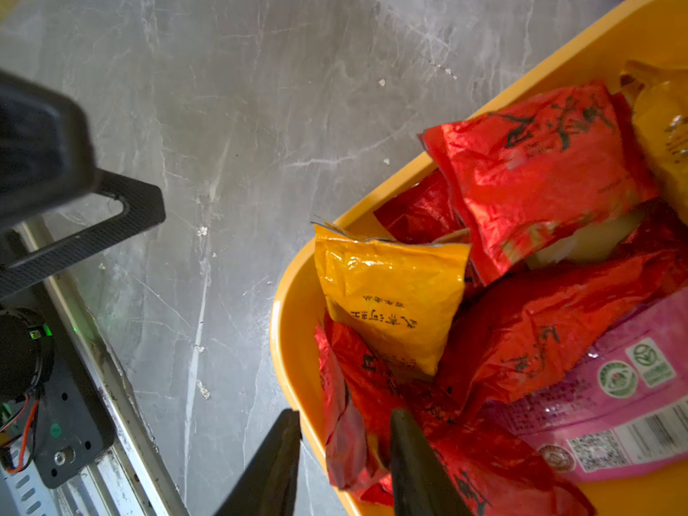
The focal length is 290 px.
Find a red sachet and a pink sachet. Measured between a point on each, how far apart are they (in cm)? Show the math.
Red sachet: pixel (538, 170), depth ≈ 9.8 cm
Pink sachet: pixel (644, 407), depth ≈ 11.5 cm
Offset in the image plane ≈ 10.0 cm
Depth offset = 11.5 - 9.8 = 1.7 cm
Straight-line distance = √(offset in the image plane² + depth offset²) = √(10.0² + 1.7²) = 10.1 cm
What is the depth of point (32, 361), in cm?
21.9
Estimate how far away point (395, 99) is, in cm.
19.3
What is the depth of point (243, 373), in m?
0.210
